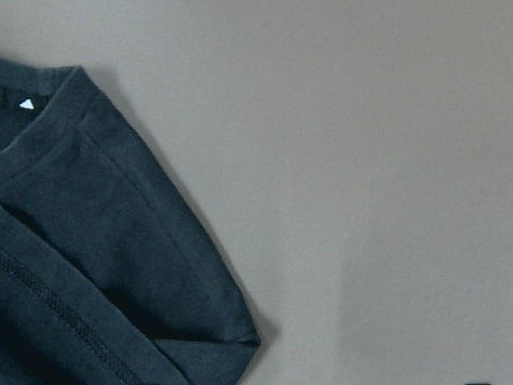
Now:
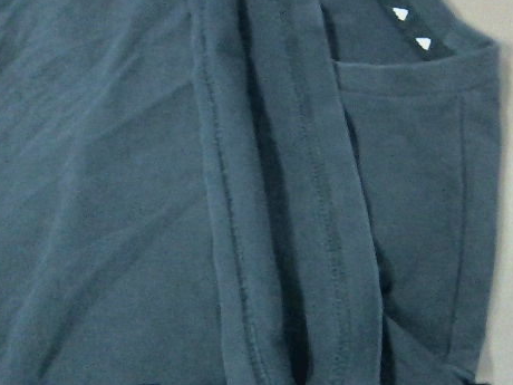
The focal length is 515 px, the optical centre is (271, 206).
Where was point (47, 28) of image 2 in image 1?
out of view
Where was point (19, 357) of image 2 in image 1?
out of view
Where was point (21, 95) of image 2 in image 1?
out of view
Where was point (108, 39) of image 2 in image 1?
out of view
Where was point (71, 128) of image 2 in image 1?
out of view
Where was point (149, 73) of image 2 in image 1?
out of view
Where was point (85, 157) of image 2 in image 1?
out of view
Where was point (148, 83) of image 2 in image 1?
out of view
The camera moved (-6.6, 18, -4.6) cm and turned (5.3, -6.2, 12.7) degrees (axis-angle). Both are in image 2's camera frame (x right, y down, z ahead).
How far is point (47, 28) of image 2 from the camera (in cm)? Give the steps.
In image 1: out of view, so can't triangulate
Depth ≈ 33.0 cm
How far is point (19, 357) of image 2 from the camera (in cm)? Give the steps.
In image 1: out of view, so can't triangulate
Depth ≈ 27.2 cm
